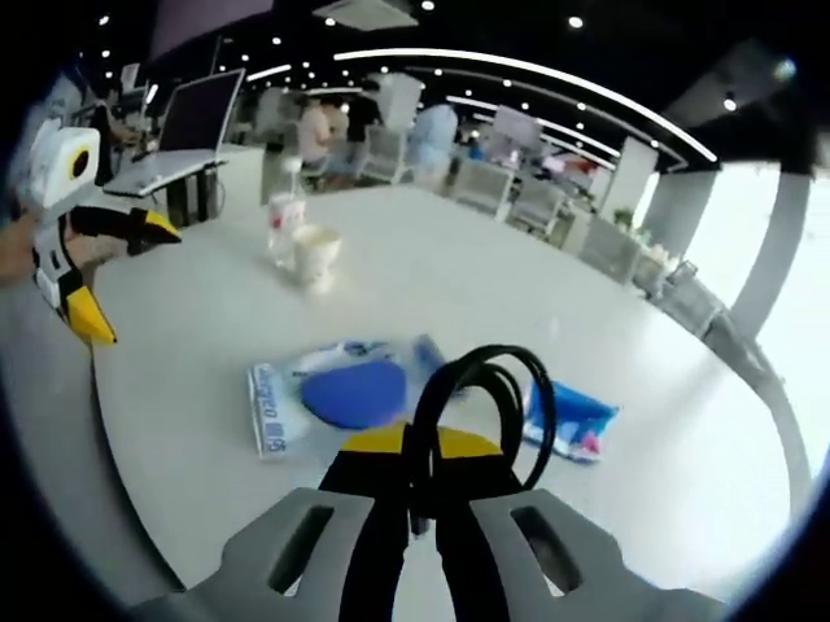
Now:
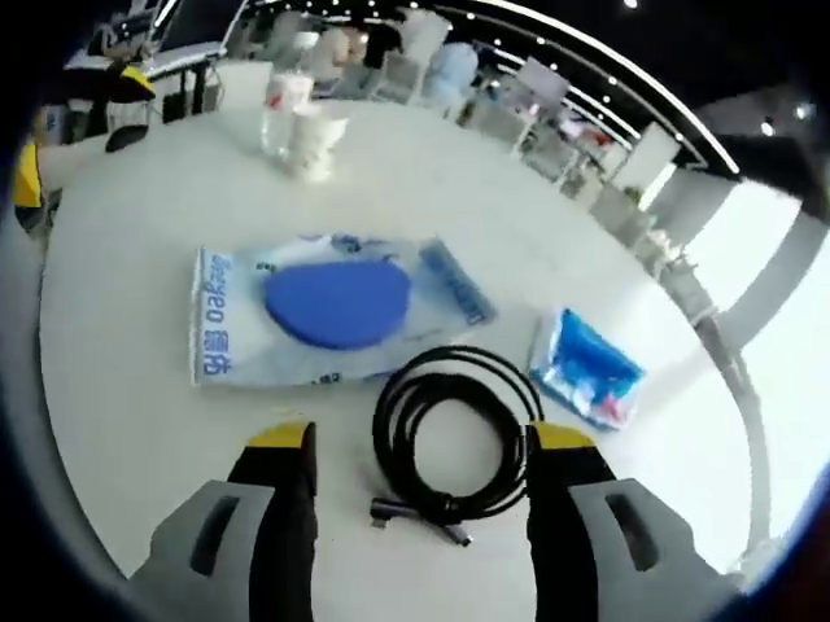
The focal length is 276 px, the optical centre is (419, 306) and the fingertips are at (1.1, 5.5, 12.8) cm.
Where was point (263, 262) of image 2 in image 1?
[296, 371]
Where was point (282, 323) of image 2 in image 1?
[317, 414]
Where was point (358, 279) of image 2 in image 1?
[367, 377]
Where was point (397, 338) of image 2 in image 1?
[401, 419]
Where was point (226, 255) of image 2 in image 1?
[266, 367]
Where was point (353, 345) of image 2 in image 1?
[370, 426]
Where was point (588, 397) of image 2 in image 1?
[566, 438]
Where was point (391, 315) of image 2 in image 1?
[394, 402]
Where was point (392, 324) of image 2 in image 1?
[396, 409]
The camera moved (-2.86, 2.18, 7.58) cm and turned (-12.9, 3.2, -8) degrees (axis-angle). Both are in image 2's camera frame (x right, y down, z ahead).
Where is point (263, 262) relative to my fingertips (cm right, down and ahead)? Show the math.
Same point in image 1: (296, 371)
Lens distortion: too large to triangulate
Estimated depth ≈ 17.9 cm
Right of the camera ≈ -11.5 cm
Down from the camera ≈ -3.2 cm
Offset = (right, down, depth) − fingertips = (-11.5, -3.2, 17.9) − (1.1, 5.5, 12.8) = (-12.6, -8.7, 5.1) cm
Between the fingers? no
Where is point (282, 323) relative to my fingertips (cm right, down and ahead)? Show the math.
Same point in image 1: (317, 414)
Lens distortion: too large to triangulate
Estimated depth ≈ 15.9 cm
Right of the camera ≈ -8.7 cm
Down from the camera ≈ 1.1 cm
Offset = (right, down, depth) − fingertips = (-8.7, 1.1, 15.9) − (1.1, 5.5, 12.8) = (-9.8, -4.4, 3.1) cm
Between the fingers? no
